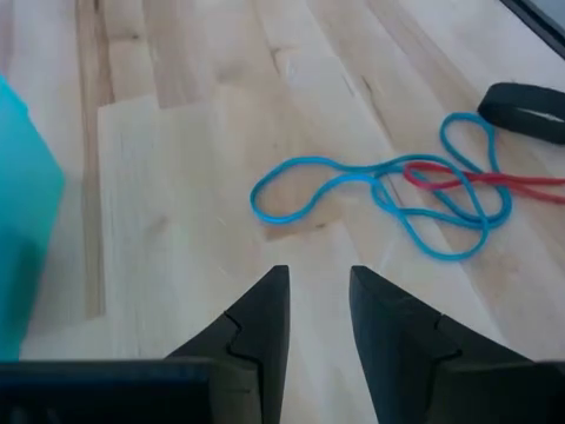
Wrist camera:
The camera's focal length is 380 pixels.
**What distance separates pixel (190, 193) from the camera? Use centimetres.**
22.5 centimetres

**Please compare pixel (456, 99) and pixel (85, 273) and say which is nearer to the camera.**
Pixel (85, 273)

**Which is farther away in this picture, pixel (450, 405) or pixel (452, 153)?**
Pixel (452, 153)

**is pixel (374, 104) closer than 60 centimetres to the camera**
Yes

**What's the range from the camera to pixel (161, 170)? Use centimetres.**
23.6 centimetres

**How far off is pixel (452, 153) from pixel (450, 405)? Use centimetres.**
19.5 centimetres

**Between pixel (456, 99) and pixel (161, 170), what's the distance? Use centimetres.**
19.3 centimetres

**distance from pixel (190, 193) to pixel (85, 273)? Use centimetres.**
7.1 centimetres

